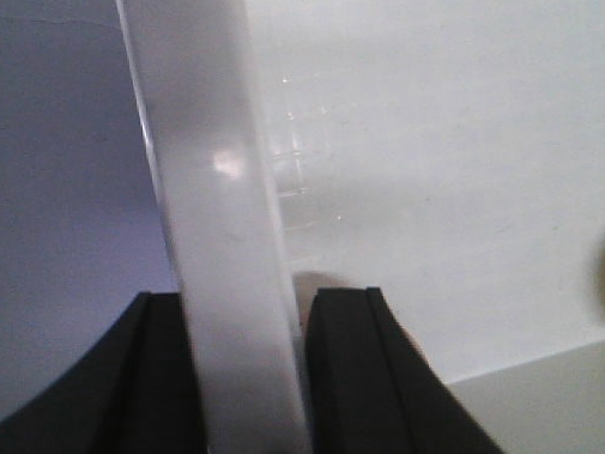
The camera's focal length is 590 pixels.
Prompt: Pixel (x=471, y=230) is how far from the camera, in m? Digits only.
Response: 0.338

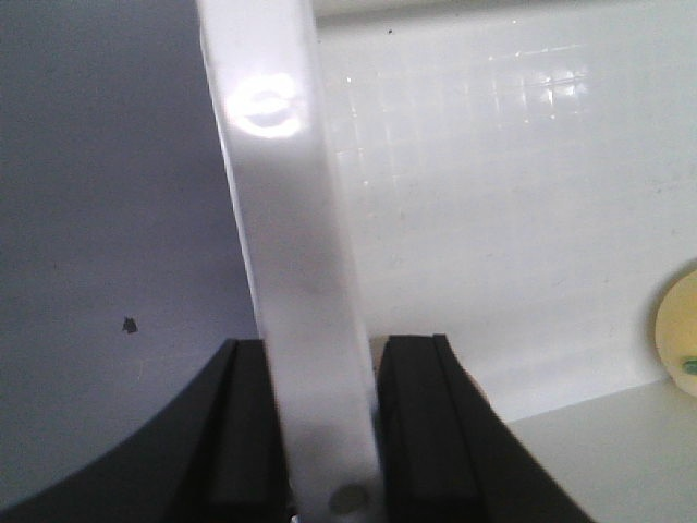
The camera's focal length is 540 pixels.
Prompt: Pixel (x=265, y=414) is how far from the camera, in m? Digits only.
Response: 0.085

